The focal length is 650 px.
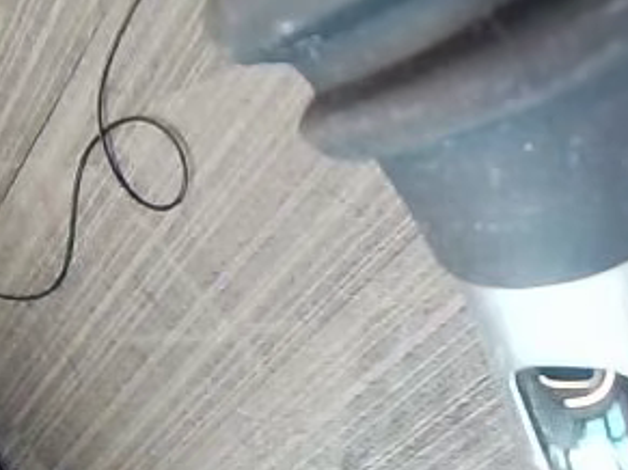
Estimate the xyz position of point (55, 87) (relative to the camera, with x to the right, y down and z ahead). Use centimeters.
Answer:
(-32.0, -18.4, 84.0)

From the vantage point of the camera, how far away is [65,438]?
3.086 feet

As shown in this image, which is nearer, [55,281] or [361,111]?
[361,111]

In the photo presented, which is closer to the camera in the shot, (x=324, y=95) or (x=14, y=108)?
(x=324, y=95)

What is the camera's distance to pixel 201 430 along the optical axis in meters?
0.85

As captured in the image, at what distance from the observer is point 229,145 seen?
2.491ft

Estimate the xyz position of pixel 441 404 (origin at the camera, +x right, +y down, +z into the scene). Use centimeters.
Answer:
(14.2, 18.8, 71.8)

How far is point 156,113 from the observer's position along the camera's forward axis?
0.79m

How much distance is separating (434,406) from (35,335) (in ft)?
1.82

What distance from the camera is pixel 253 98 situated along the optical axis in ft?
2.42

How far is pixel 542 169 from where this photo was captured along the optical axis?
6.4cm

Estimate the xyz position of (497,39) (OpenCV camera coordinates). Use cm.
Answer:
(1.7, -1.8, 5.9)

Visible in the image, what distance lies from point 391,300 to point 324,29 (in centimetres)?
66.3

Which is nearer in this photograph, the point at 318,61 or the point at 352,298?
the point at 318,61

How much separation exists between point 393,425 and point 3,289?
0.56 metres

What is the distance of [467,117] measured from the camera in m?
0.06

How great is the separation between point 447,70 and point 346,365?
71.3 centimetres

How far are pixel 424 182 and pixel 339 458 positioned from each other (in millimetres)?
762

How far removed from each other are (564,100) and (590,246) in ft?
0.06

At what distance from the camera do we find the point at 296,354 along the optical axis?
77.7cm

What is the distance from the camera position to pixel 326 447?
0.79 m
